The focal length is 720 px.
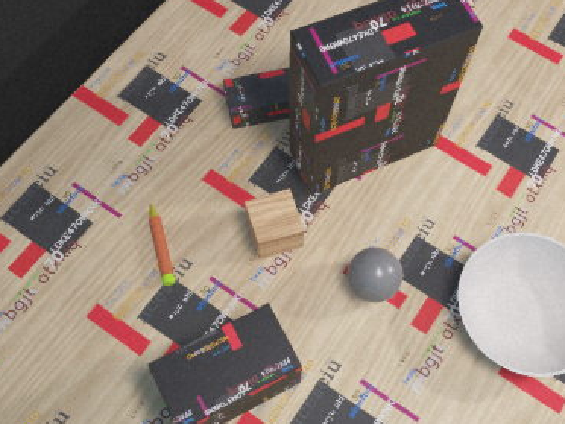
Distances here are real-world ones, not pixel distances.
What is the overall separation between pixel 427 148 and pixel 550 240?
17.1 cm

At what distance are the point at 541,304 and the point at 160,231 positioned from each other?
40.1 centimetres

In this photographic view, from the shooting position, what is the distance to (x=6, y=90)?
3.114 ft

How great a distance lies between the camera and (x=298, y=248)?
29.76 inches

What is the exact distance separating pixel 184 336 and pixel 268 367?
0.128m

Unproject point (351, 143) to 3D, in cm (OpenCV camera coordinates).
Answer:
(6.9, -6.8, 70.4)

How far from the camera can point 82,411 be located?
0.694 m

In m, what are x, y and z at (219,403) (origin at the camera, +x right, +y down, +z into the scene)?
(-0.053, 0.162, 0.614)

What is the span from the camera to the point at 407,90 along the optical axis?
653 mm

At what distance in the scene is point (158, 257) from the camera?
74.2 centimetres

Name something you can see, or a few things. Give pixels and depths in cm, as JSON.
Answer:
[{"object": "cube", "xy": [275, 224], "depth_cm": 71.6}, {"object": "box", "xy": [377, 81], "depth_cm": 61.4}, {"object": "bowl", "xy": [532, 304], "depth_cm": 72.5}]

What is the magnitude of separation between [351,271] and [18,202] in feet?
1.184

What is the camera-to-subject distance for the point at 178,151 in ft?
2.632

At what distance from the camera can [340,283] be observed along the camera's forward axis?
74.0 cm

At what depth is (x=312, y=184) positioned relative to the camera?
756 mm
